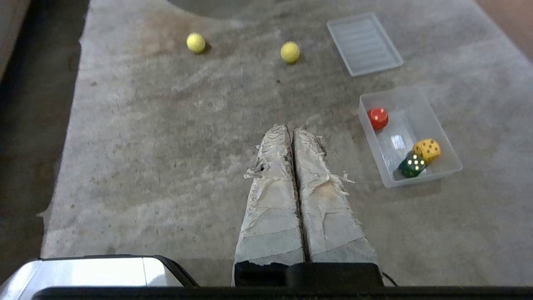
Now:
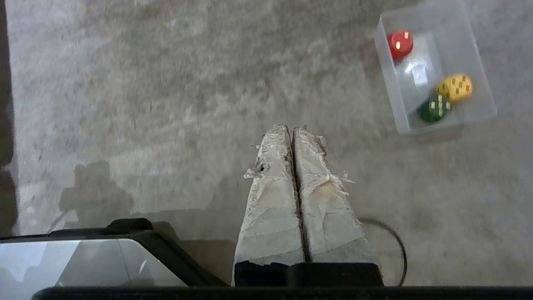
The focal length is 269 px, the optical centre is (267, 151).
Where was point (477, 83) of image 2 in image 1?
[443, 146]
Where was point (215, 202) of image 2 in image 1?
[224, 247]
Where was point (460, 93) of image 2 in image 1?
[431, 153]
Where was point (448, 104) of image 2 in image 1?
[423, 161]
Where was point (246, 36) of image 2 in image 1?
[257, 112]
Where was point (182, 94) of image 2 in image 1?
[202, 155]
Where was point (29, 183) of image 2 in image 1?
[58, 227]
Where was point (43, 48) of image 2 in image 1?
[95, 120]
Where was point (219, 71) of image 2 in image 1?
[233, 138]
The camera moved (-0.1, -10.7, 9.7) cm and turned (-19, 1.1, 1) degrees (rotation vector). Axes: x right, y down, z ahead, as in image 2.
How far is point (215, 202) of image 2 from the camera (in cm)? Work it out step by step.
Same point in image 1: (224, 247)
Lens distortion: small
Corrected for the turn = (224, 247) rotated by (19, -1.1, -1) degrees = (222, 155)
Shift in y = 155 - 202 = -47 px
Pixels from centre = 155 - 151 = 4 px
Depth = (focal length * move down - pixels from centre * move ahead) / shift = (269 * (-10.7) - 4 * 9.7) / (-47) = (-2878.3 - 38.8) / (-47) = -2917.1 / (-47) = 62.1 cm
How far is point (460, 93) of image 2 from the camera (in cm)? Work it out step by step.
Same point in image 1: (431, 153)
Lens distortion: small
Corrected for the turn = (431, 153) rotated by (19, -1.1, -1) degrees = (432, 58)
Shift in y = 58 - 93 = -35 px
Pixels from centre = 58 - 151 = -93 px
Depth = (focal length * move down - pixels from centre * move ahead) / shift = (269 * (-10.7) - (-93) * 9.7) / (-35) = (-2878.3 - (-902.1)) / (-35) = -1976.2 / (-35) = 56.5 cm
